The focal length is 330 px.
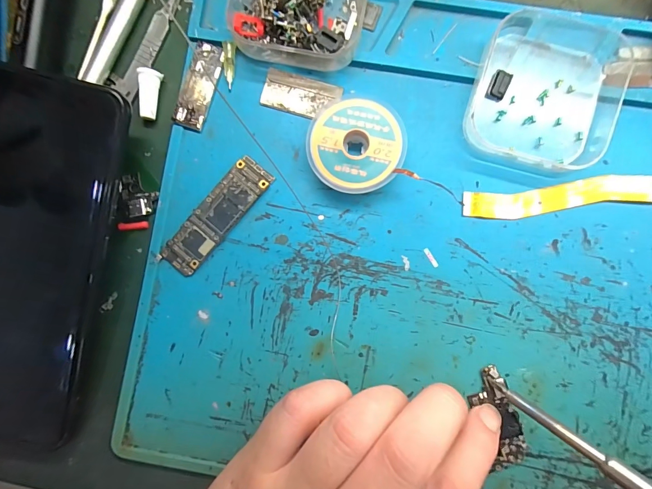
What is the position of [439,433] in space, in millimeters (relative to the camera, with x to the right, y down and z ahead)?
(39, 65, 115)

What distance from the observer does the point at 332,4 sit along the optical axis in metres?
0.164

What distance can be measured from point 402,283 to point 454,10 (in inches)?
5.51

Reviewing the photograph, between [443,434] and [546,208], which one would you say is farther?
[546,208]

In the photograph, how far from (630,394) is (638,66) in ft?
0.528

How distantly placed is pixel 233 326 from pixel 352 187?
0.089 m

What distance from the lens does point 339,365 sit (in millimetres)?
161

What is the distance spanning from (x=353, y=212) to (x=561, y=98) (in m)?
0.115

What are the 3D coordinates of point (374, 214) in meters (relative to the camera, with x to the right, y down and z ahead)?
(0.024, -0.015, 0.165)

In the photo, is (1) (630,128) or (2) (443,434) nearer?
(2) (443,434)

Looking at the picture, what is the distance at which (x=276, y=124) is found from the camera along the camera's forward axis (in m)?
0.168

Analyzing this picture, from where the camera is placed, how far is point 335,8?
0.538 ft

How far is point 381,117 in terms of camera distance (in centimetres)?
15.5

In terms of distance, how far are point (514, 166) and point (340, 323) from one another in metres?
0.116

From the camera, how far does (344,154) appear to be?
0.507 feet

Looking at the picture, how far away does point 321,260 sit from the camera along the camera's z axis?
16.4 cm

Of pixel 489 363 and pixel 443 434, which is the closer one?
pixel 443 434

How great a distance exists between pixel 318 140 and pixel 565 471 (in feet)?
0.633

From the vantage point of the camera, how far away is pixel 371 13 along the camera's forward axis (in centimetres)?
16.6

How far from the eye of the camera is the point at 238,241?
16.4 cm

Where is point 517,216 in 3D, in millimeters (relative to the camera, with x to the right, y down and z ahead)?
(94, -14, 163)
